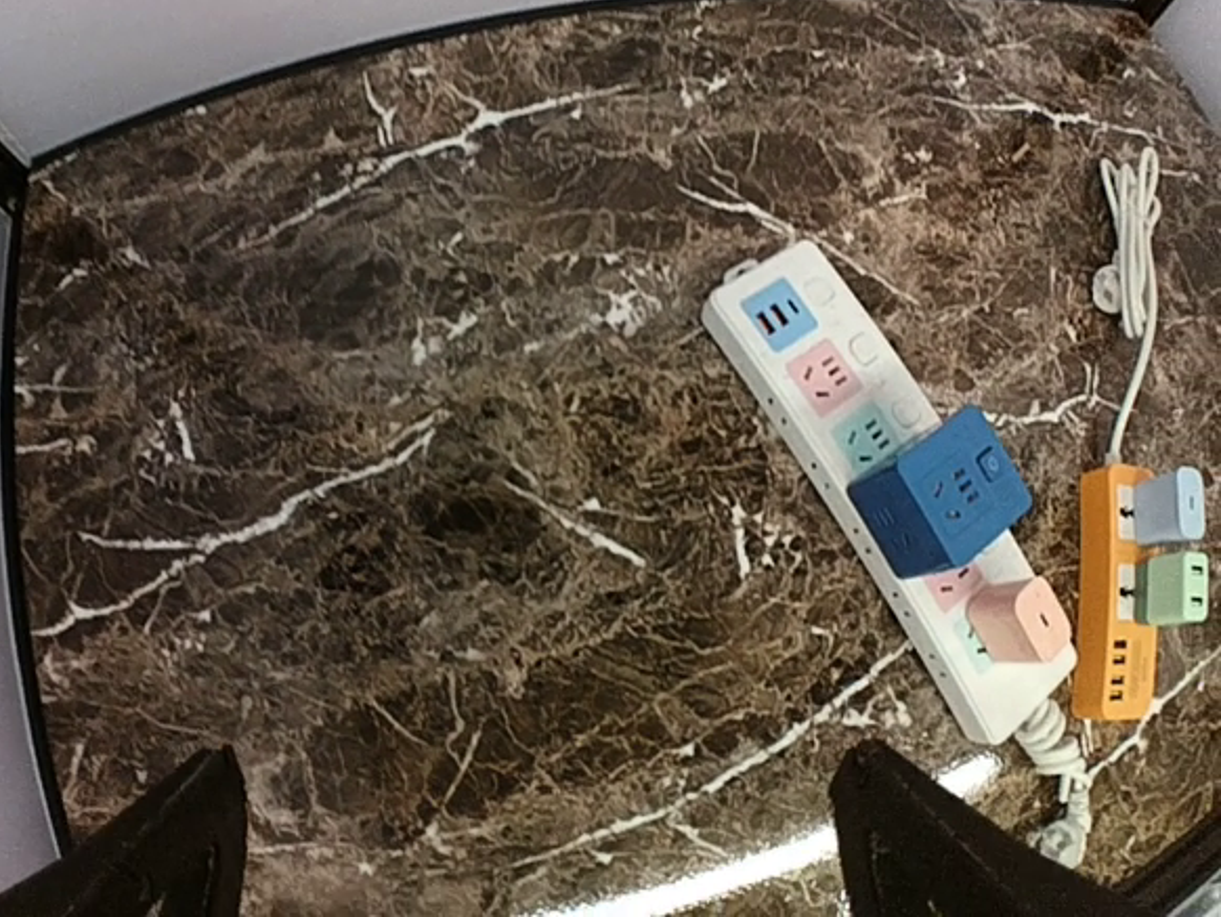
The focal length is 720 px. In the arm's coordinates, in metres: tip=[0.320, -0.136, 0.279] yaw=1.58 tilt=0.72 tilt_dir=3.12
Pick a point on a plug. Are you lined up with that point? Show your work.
Plug: at (1018, 617)
Going straight down, the gripper lands at: (531, 678)
Gap right in the picture ≈ 0.234 m
Gap up in the picture ≈ 0.013 m
Picture right, in the arm's axes = (cos(yaw), sin(yaw)) = (cos(1.58), sin(1.58)) = (-0.009, 1.000)
Picture up, in the arm's axes = (-sin(yaw), cos(yaw)) = (-1.000, -0.009)
Move = gap right · picture right + gap up · picture up = 0.234 · (-0.009, 1.000) + 0.013 · (-1.000, -0.009) = (-0.015, 0.234) m
Goal = tip + move = (0.320, -0.136) + (-0.015, 0.234) = (0.305, 0.098) m
Distance to move = √((-0.015)² + 0.234²) = 0.234 m
Lined up (within 0.02 m)? 0.234 ≥ 0.02, so no
